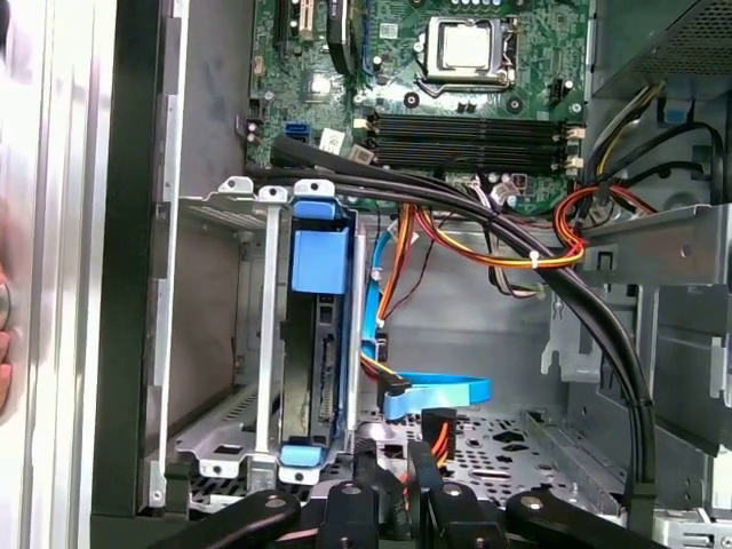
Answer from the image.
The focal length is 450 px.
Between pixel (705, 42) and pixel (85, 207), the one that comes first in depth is pixel (705, 42).
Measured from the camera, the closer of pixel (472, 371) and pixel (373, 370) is pixel (373, 370).
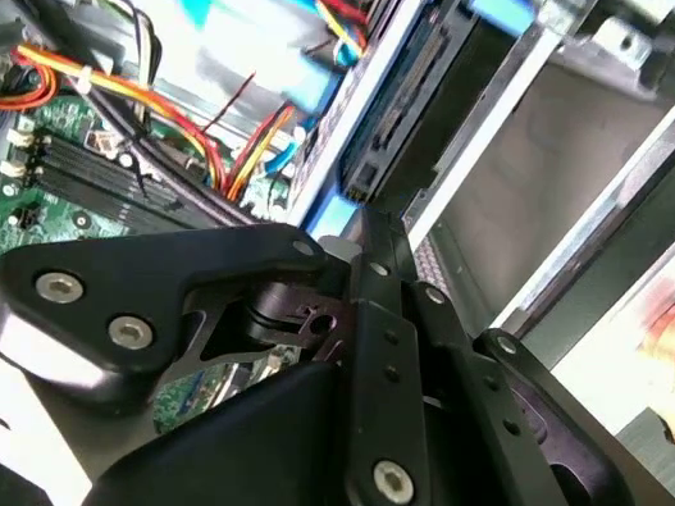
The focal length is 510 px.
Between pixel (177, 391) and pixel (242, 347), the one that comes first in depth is pixel (242, 347).
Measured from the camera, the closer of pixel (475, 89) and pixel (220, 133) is pixel (475, 89).
